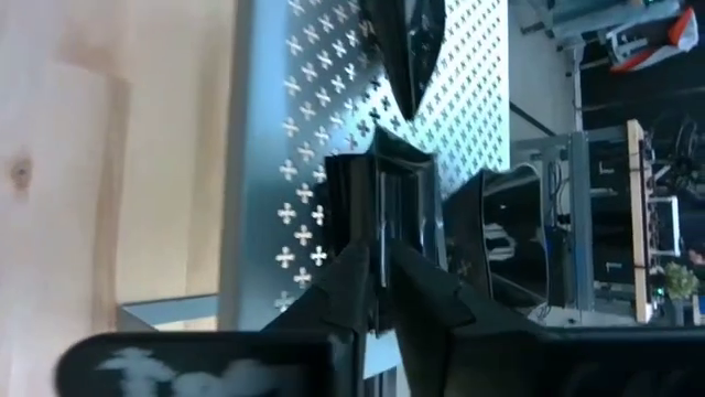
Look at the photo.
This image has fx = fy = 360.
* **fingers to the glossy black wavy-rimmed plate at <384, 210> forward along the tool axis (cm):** 3
